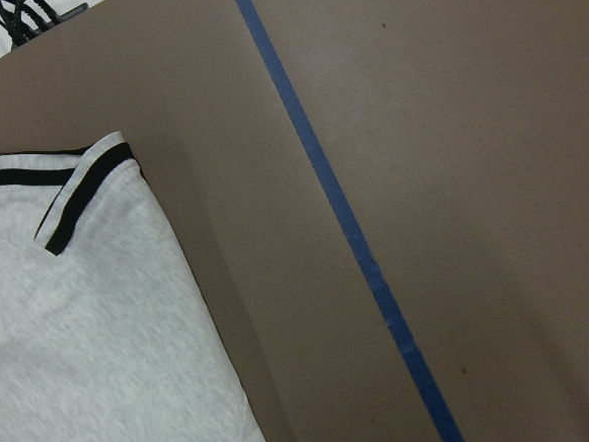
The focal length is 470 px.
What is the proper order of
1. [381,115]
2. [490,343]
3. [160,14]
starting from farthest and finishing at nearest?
1. [160,14]
2. [381,115]
3. [490,343]

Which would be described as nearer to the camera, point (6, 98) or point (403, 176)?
point (403, 176)

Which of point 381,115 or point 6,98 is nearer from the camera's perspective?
point 381,115

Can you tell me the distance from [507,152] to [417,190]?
55 millimetres

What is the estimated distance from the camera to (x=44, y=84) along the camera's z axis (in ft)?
1.17

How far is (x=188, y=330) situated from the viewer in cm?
26.9

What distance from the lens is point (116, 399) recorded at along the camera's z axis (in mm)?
279

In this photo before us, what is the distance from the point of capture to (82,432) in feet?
0.91

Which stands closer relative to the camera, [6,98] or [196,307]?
[196,307]

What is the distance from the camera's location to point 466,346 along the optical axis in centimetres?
25.1

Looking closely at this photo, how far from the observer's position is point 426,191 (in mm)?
275

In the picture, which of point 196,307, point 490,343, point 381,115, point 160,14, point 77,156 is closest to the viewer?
point 490,343

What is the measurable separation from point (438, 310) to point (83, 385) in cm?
21.5

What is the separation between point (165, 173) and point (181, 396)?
0.466 feet

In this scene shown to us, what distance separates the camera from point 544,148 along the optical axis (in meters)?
0.27

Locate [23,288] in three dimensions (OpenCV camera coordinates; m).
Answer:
(-0.174, 0.043, 0.300)

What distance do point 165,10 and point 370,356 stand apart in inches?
11.17

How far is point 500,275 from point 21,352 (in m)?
0.29

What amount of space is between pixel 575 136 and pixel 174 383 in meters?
0.27

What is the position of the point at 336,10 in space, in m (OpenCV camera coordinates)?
(0.028, -0.143, 0.317)

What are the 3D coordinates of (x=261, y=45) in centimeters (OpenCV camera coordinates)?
(-2.3, -12.2, 32.3)

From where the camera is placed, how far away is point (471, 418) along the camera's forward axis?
0.24 m

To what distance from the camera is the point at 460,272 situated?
0.854 feet
